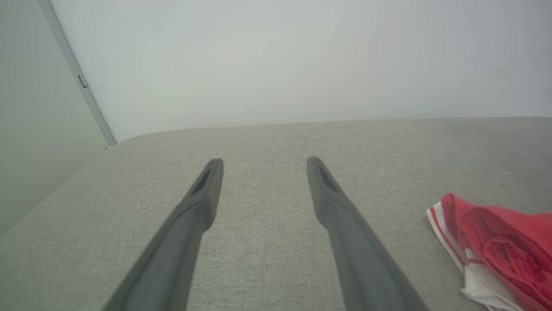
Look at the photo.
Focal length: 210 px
Work out how far the point at column 243, row 169 is from the camera's viewpoint. 321 mm
depth of the point at column 506, row 214 149 mm
How far does the point at column 353, row 10 lie from the point of view of this shot? 509 mm
What's the as-the-crow-flies distance from the point at column 353, row 10 to the point at column 243, row 169? 479 mm
Estimate the true distance between the point at column 232, row 145 and the point at column 436, row 95. 607 mm
How far away does the point at column 436, row 95 sit from the point where this was shot? 605 mm
